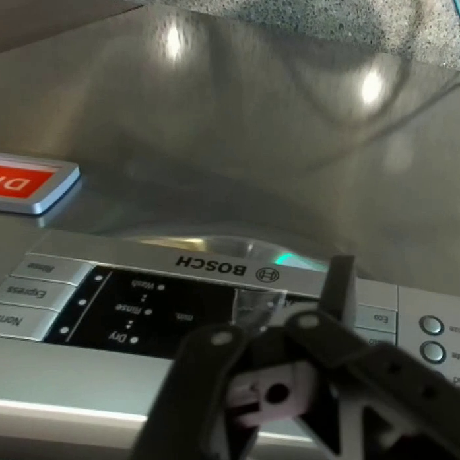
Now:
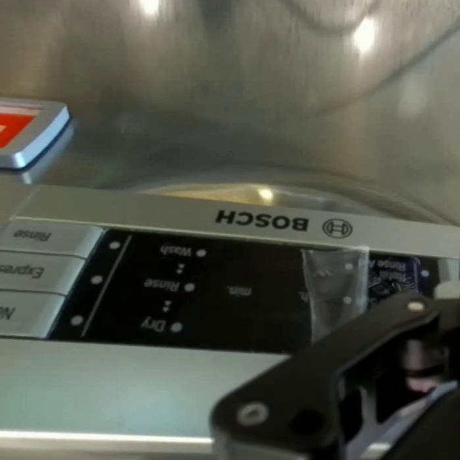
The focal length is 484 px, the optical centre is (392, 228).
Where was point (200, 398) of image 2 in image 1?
[141, 389]
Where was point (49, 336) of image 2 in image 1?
[44, 340]
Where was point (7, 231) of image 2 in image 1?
[23, 263]
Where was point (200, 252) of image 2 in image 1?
[160, 287]
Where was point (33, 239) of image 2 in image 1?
[41, 270]
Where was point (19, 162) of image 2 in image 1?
[37, 210]
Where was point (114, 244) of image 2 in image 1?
[98, 277]
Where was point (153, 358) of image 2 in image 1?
[113, 360]
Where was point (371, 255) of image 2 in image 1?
[288, 296]
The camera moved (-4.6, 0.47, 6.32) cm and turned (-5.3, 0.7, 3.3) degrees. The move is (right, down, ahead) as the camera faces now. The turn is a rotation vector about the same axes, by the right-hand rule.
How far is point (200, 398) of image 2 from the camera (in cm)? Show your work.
Match in image 1: (141, 389)
Lens distortion: small
Corrected for the turn = (141, 389) rotated by (5.3, -0.7, -3.3) degrees = (149, 355)
Disparity in x = 149 - 200 = -51 px
Pixels from centre = 149 - 392 = -243 px
Depth = (focal length · move right - pixels from centre · move ahead) / disparity = (484 · (-4.6) - (-243) · 6.32) / (-51) = (-2226.4 - (-1535.76)) / (-51) = -690.64 / (-51) = 13.5 cm
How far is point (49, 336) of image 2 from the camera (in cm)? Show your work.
Match in image 1: (44, 340)
Lens distortion: small
Corrected for the turn = (44, 340) rotated by (5.3, -0.7, -3.3) degrees = (47, 314)
Disparity in y = 314 - 336 = -22 px
Pixels from centre = 314 - 228 = 86 px
Depth = (focal length · move down - pixels from centre · move ahead) / disparity = (484 · 0.47 - 86 · 6.32) / (-22) = (227.48 - 543.52) / (-22) = -316.04 / (-22) = 14.4 cm
